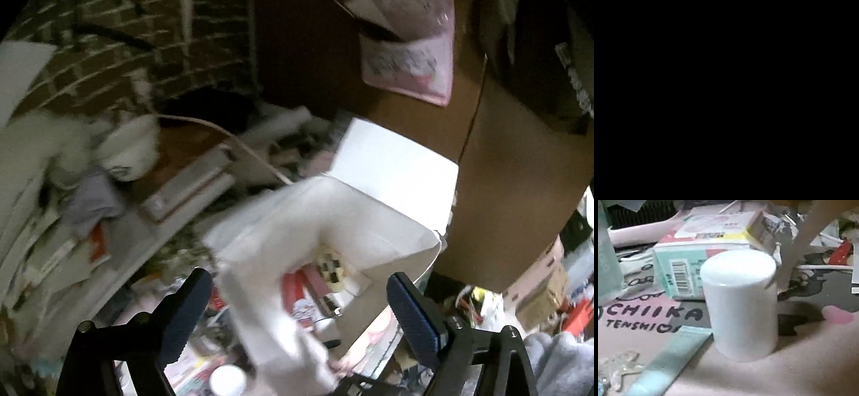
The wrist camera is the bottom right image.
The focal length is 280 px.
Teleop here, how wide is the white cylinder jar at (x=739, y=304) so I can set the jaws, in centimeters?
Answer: 3.6 cm.
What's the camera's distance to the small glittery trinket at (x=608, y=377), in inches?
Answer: 6.5 in.
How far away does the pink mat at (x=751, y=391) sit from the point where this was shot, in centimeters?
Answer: 14.4 cm.
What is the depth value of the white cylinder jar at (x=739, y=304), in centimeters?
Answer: 13.5 cm.
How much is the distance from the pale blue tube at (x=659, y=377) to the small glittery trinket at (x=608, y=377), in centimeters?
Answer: 3.6 cm.
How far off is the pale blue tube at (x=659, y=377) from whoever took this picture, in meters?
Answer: 0.154 m.
